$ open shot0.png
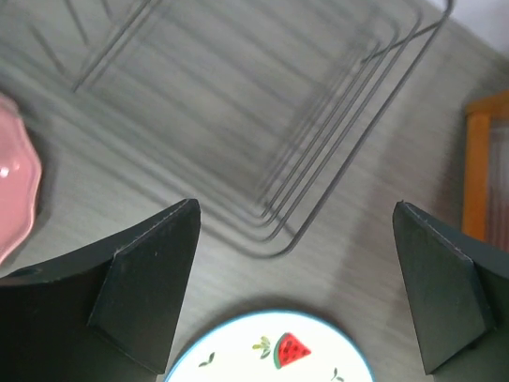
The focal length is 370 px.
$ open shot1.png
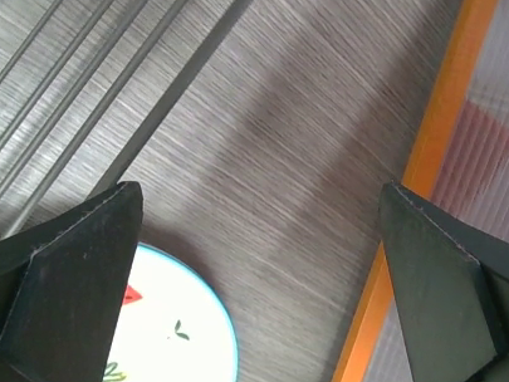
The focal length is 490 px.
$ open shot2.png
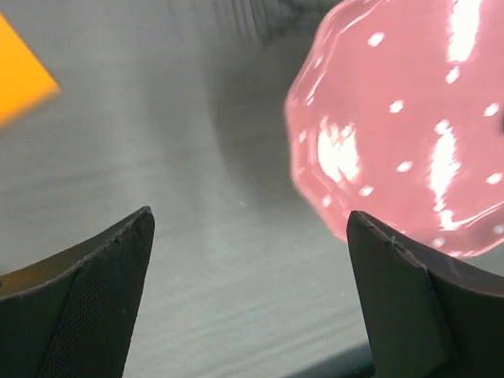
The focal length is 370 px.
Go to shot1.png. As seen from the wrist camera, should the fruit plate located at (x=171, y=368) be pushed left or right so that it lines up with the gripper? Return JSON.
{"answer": "right"}
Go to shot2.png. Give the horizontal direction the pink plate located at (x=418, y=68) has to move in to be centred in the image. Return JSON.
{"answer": "left"}
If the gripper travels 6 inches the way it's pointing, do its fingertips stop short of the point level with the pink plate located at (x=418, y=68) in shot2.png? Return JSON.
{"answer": false}
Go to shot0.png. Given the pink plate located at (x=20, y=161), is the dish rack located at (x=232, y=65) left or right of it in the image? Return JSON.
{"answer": "right"}
